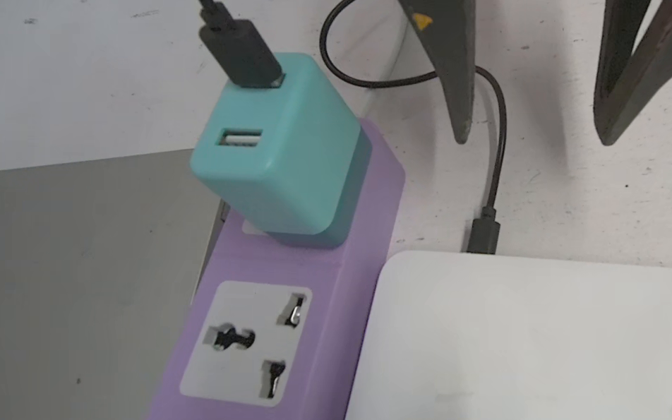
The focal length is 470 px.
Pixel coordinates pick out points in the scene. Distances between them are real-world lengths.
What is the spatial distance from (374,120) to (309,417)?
0.115 m

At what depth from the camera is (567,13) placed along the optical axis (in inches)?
7.60

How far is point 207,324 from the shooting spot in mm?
165

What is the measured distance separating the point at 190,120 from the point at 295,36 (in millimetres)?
63

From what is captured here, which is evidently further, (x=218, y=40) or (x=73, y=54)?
(x=73, y=54)

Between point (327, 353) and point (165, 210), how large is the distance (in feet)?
0.356

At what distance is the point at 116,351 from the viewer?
0.207 meters

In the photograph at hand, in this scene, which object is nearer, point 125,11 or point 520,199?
point 520,199

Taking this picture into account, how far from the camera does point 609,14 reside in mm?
121

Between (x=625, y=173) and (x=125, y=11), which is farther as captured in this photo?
(x=125, y=11)

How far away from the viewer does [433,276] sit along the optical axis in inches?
6.25

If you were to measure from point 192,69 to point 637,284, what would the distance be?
23.4cm

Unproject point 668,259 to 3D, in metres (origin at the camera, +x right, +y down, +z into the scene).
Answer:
(0.112, 0.017, 0.139)

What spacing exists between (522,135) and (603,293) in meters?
0.070

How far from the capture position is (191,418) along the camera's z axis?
0.156 meters

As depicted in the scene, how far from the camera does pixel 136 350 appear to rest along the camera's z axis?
0.203 meters

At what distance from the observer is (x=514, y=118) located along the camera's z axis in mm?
184

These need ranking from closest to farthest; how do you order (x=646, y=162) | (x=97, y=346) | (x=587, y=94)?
(x=646, y=162)
(x=587, y=94)
(x=97, y=346)

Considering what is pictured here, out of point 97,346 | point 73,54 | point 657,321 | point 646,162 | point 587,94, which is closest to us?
point 657,321

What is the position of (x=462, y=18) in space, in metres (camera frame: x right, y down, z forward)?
(0.027, -0.039, 0.098)

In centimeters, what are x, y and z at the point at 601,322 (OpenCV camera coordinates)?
(8.0, 3.3, 13.1)

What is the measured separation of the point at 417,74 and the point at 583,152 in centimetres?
8.4

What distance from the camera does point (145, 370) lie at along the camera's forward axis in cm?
19.9
